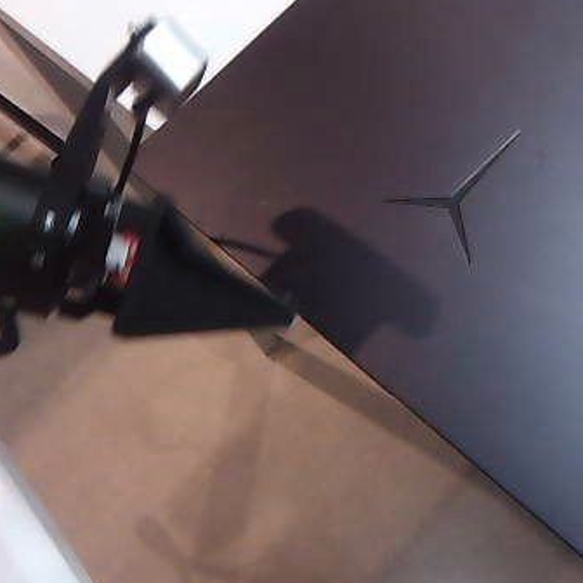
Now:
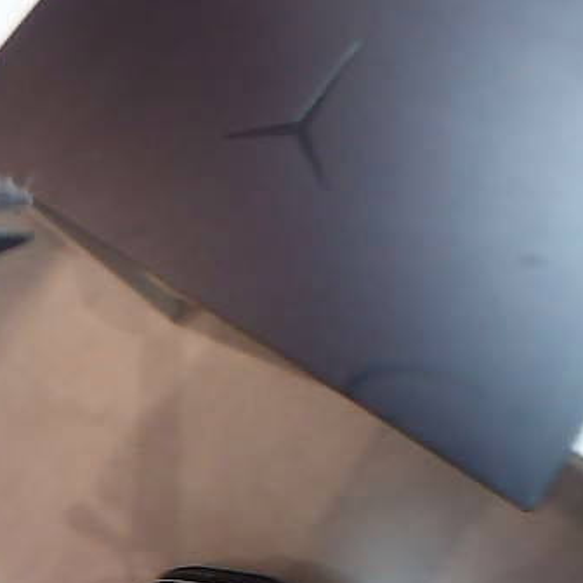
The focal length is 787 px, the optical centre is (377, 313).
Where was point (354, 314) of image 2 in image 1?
[483, 380]
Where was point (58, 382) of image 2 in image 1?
[150, 394]
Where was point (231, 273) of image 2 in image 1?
[372, 323]
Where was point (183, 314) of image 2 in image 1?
[277, 350]
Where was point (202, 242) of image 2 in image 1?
[349, 290]
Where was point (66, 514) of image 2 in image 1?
[137, 522]
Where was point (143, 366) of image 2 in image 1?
[231, 392]
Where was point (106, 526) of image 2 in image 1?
[172, 540]
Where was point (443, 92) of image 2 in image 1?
out of view
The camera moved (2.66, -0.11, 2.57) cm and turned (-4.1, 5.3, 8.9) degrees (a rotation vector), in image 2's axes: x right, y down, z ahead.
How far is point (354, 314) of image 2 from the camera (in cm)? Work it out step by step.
Match in image 1: (483, 380)
Lens distortion: small
With the camera's turn undone = (483, 380) rotated by (4.1, -5.3, -8.9) degrees = (414, 312)
Disparity in x = 414 − 354 = 60 px
Pixels from centre = 414 − 377 = 37 px
Depth = (focal length × move right − pixels from centre × move ahead) / disparity = (787 × 2.66 − 37 × 2.57) / 60 = (2093.42 − 95.09) / 60 = 1998.33 / 60 = 33.3 cm
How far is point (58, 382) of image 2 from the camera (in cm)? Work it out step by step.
Match in image 1: (150, 394)
Lens distortion: small
With the camera's turn undone = (150, 394) rotated by (4.1, -5.3, -8.9) degrees = (82, 380)
Disparity in x = 82 − 58 = 24 px
Pixels from centre = 82 − 377 = -295 px
Depth = (focal length × move right − pixels from centre × move ahead) / disparity = (787 × 2.66 − (-295) × 2.57) / 24 = (2093.42 − (-758.15)) / 24 = 2851.57 / 24 = 118.8 cm
